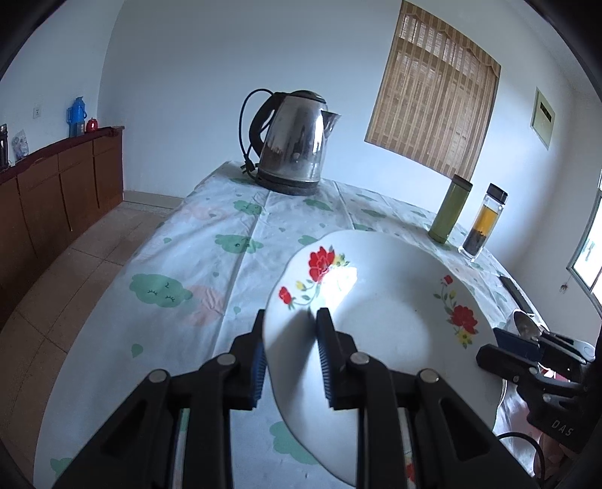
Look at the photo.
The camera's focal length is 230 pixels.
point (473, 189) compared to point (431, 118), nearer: point (431, 118)
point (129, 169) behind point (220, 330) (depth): 1.49 m
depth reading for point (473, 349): 0.12 m
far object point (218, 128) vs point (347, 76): point (218, 128)
